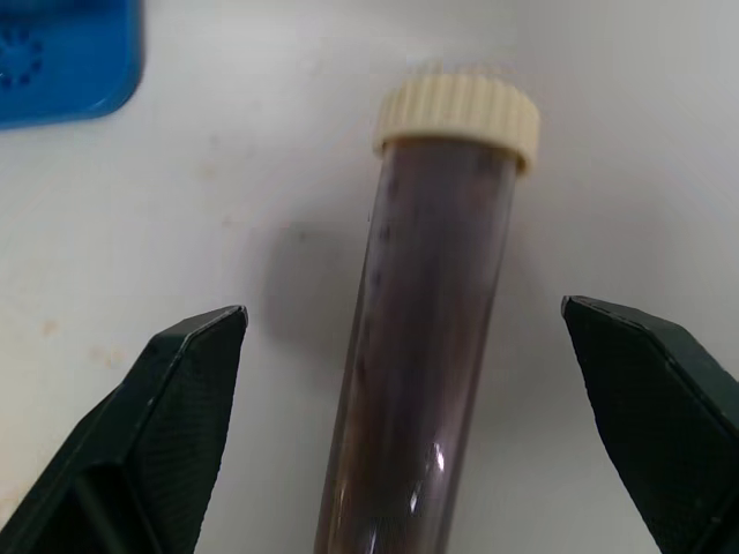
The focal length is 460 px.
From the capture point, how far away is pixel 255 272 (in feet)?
0.407

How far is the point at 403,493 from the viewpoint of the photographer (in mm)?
91

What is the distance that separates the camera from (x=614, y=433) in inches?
3.14

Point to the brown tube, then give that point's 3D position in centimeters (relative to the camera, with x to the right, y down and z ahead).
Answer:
(434,312), at (1.4, 0.7, 9.1)

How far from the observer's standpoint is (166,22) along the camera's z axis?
0.442 ft

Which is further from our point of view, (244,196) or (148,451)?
(244,196)

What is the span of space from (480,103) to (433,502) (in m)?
0.081

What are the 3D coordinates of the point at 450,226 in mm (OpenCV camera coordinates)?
(17, -10, 91)

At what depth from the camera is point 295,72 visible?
128 millimetres

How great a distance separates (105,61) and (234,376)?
0.099m

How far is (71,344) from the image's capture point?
0.130 metres

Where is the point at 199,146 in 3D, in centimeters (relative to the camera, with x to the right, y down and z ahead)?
(-4.7, -3.8, 13.1)

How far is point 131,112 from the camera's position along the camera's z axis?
5.28 inches

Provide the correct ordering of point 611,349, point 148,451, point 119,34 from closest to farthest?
1. point 148,451
2. point 611,349
3. point 119,34

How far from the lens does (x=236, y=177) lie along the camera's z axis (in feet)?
0.420

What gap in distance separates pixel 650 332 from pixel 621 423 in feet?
0.057

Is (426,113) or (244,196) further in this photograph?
(244,196)

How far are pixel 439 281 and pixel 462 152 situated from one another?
0.026 m
